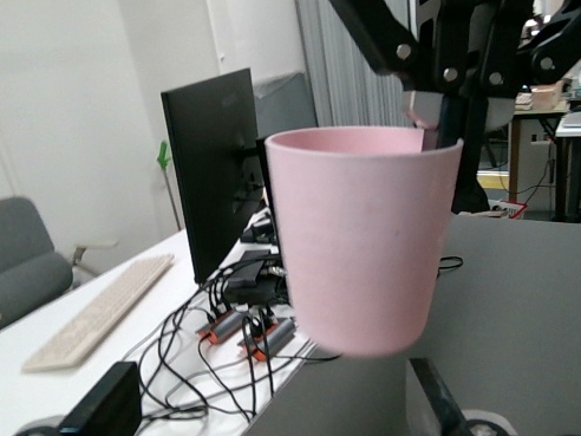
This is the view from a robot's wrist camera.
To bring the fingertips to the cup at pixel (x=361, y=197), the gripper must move 3.3 cm right, 6.7 cm up and 2.5 cm forward.
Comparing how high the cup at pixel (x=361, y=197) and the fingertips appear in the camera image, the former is higher.
